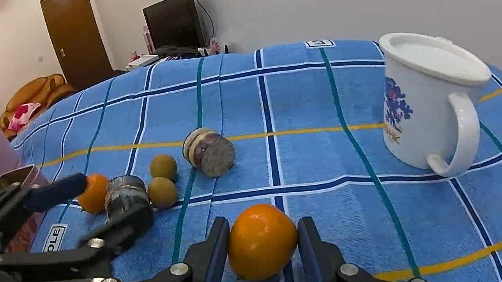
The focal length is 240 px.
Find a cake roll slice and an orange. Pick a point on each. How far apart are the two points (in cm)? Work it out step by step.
Cake roll slice: at (210, 153), depth ~ 18.7 cm
Orange: at (262, 246), depth ~ 10.4 cm
Difference in the image plane ~ 6.1 cm
Depth difference = 18.7 - 10.4 = 8.3 cm
Straight-line distance = sqrt(difference in the image plane**2 + depth difference**2) = sqrt(6.1**2 + 8.3**2) = 10.3 cm
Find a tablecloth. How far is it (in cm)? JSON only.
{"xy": [337, 147], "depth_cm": 20.8}
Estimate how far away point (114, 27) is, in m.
2.595
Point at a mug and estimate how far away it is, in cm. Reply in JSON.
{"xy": [426, 112], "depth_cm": 13.8}
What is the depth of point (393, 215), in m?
0.144
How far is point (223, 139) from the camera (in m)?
0.192
